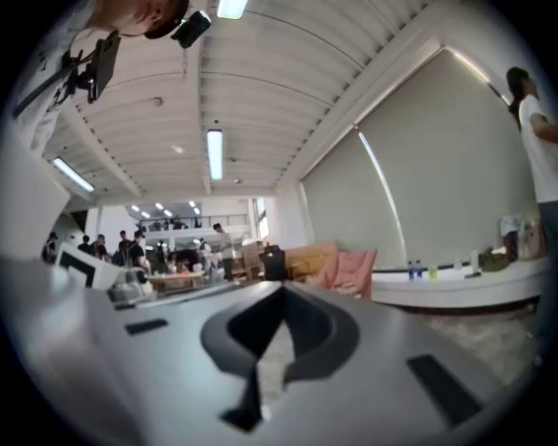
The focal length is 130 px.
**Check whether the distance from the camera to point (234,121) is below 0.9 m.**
No.

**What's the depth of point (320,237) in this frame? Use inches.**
101.2 in.

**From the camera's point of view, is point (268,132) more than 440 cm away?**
No.

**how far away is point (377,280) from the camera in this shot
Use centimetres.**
131.8 cm.

